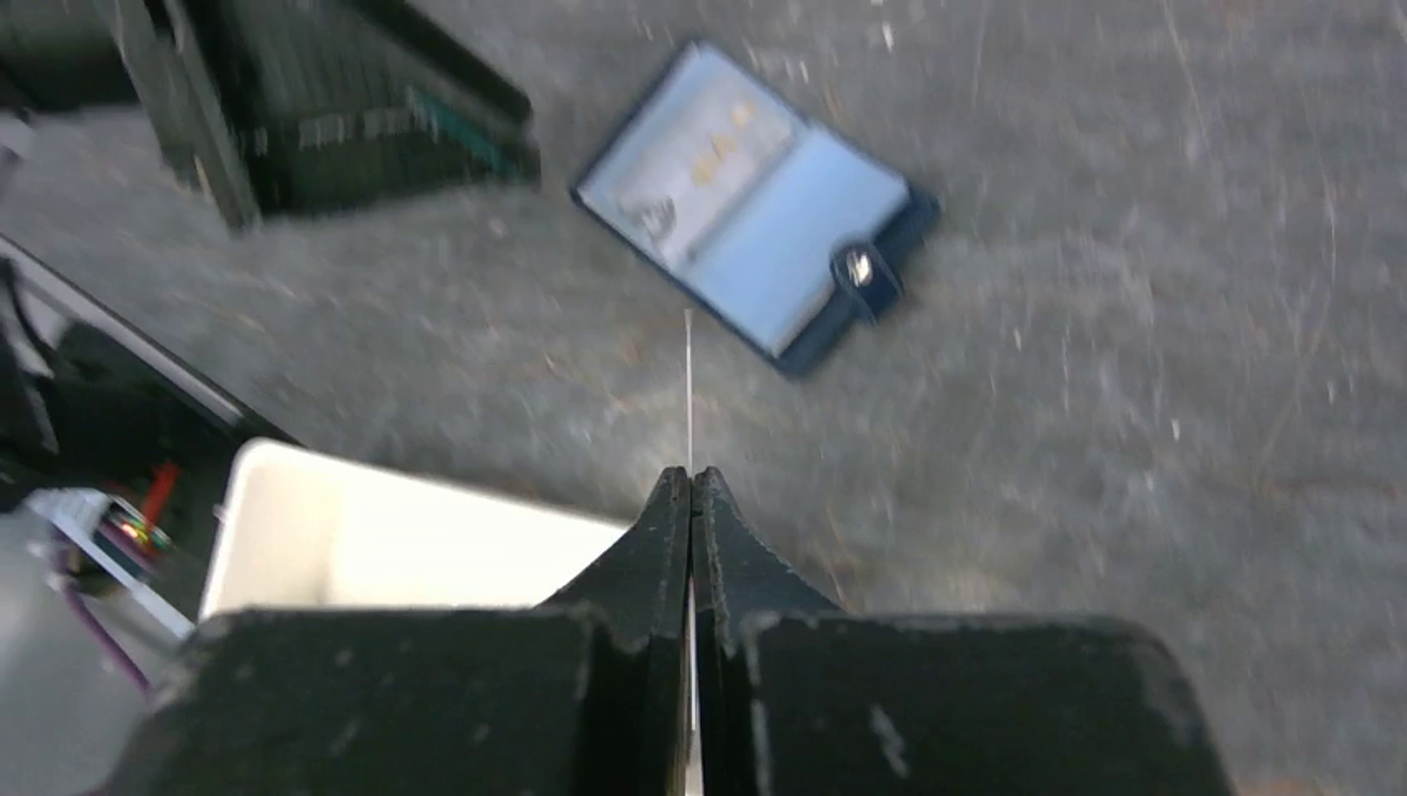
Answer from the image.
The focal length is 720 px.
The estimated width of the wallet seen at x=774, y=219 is 100 mm.
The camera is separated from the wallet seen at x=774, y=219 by 336 mm.
